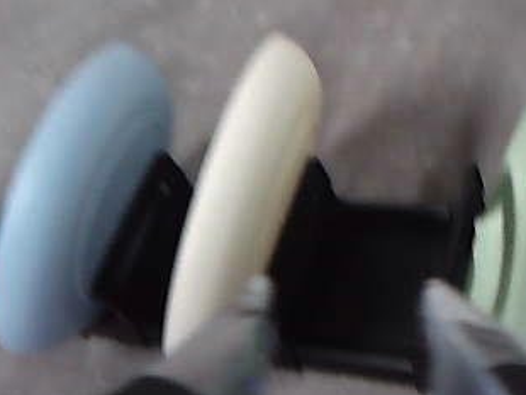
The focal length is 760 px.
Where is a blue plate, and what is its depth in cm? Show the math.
Location: (104, 126)
Endpoints: (10, 349), (136, 51)
Size in the image = sqrt((136 - 10)**2 + (349 - 51)**2) = 324 px
Physical size ~ 18.3 cm
Distance from the camera = focal length * physical size / size in the image = 760 * 18.3 / 324 = 42.9 cm
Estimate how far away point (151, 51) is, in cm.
71.0
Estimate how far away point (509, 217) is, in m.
0.452
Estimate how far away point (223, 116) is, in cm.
62.6
